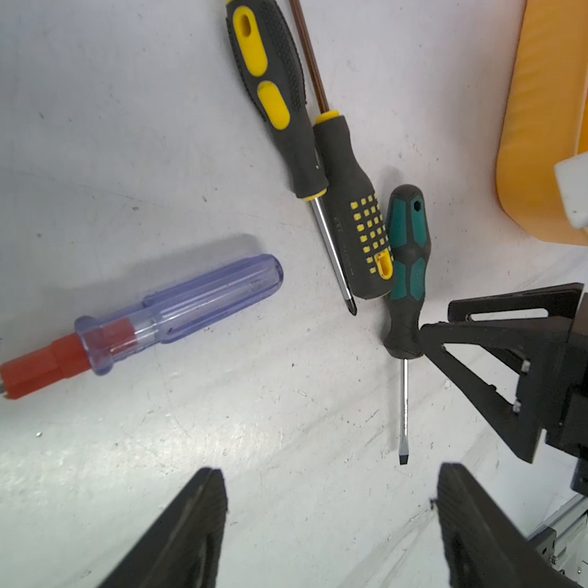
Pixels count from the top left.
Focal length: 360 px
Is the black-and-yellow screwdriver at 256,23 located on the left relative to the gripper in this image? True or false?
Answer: true
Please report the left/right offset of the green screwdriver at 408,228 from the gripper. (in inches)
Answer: right 2.1 in
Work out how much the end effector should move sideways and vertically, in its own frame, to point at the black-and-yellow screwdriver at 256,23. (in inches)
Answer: left 0.9 in and up 4.2 in
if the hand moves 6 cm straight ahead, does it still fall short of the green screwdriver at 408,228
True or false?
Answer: true
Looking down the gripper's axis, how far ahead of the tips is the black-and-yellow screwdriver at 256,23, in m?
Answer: 0.103 m
